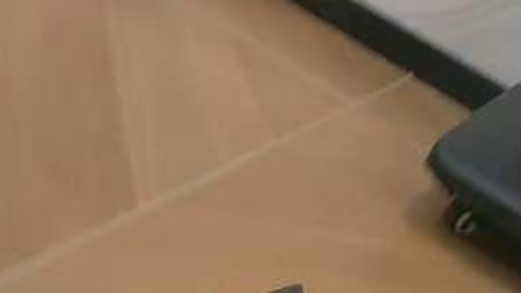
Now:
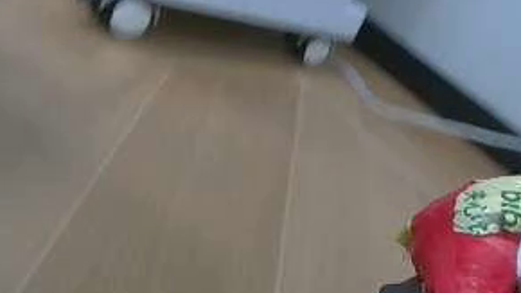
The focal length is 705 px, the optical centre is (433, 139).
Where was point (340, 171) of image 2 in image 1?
[155, 26]
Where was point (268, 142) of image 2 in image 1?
[81, 8]
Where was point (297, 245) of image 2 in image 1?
[133, 88]
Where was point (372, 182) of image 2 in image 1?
[187, 33]
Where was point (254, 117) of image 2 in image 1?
out of view
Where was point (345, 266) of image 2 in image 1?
[180, 100]
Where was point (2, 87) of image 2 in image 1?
out of view
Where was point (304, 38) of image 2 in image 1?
out of view
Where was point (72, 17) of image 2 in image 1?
out of view
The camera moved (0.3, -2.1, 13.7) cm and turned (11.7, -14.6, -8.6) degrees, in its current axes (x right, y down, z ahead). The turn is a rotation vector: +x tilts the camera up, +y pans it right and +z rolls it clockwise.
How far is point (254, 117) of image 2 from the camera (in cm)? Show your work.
Same point in image 1: out of view, so can't triangulate
Depth ≈ 71.6 cm
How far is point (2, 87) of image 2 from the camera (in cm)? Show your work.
Same point in image 1: out of view, so can't triangulate
Depth ≈ 51.9 cm
